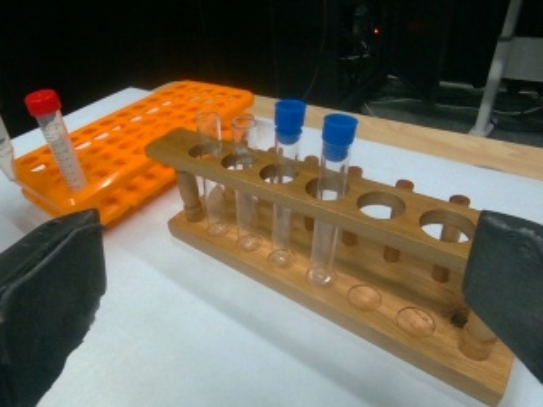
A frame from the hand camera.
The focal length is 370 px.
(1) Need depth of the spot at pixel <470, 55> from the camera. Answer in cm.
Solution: Somewhere near 192.4 centimetres.
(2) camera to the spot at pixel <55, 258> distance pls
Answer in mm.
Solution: About 65 millimetres from the camera.
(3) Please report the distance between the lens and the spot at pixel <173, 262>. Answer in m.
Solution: It's 0.283 metres away.
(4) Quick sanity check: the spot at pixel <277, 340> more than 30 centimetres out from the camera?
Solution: No.
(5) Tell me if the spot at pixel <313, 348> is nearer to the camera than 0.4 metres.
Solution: Yes.
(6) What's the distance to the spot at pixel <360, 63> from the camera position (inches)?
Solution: 70.7 inches, roughly.
